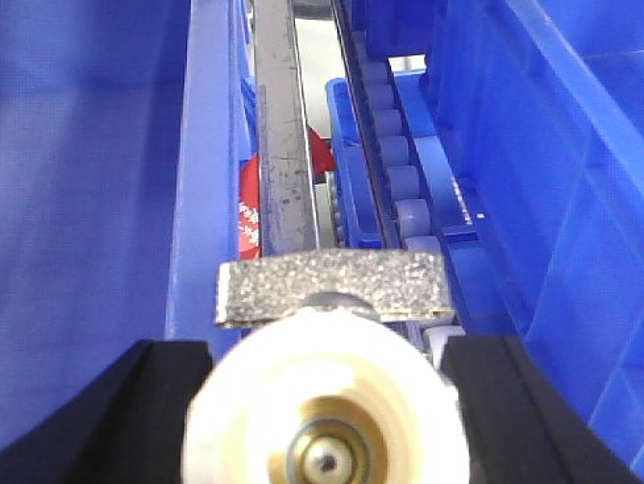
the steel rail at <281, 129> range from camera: 41 cm
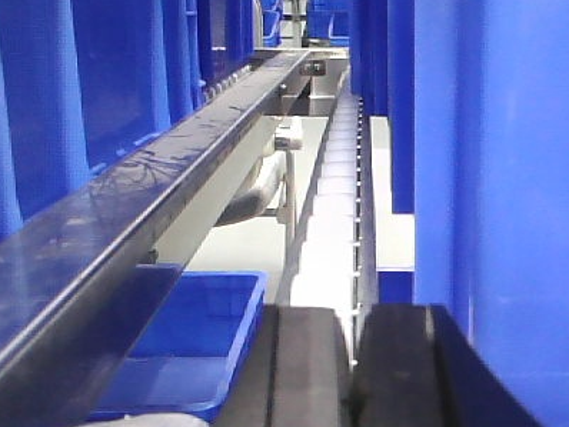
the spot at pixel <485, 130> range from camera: 16 cm
